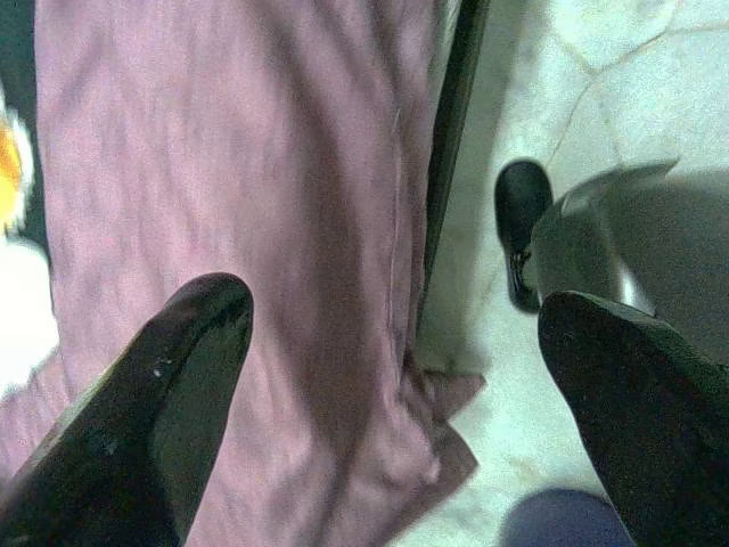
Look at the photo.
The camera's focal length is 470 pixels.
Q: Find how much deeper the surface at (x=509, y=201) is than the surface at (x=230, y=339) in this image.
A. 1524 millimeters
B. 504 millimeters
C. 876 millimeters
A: B
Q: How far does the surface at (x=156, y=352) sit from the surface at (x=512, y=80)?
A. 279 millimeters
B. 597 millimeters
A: B
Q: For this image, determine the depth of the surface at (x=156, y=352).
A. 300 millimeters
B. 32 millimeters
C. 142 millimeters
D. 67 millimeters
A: D
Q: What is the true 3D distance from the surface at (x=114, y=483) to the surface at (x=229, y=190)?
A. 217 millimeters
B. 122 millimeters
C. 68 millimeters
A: B
